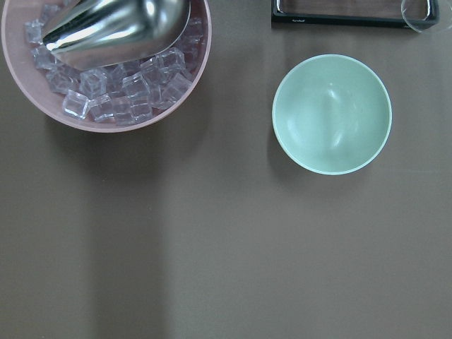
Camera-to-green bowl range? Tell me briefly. 0.413 m, roughly.
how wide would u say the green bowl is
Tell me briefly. I'd put it at 0.135 m.
